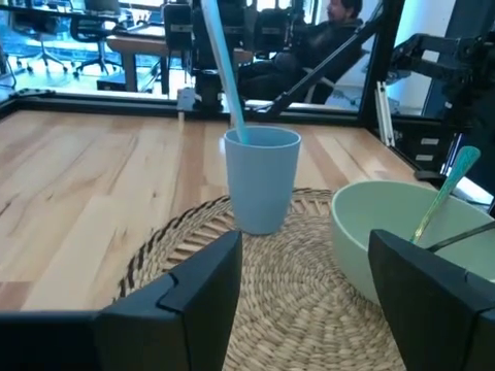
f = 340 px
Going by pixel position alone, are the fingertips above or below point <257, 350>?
above
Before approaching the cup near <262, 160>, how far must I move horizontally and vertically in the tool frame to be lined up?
2.5 cm left; 2.7 cm down
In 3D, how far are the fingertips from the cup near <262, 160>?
21.2 cm
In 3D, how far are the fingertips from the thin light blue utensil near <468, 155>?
30.4 cm
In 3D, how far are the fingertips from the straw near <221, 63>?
21.9 cm
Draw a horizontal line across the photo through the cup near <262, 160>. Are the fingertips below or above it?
below
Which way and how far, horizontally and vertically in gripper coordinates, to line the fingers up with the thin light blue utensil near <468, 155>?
18.6 cm right; 2.9 cm down
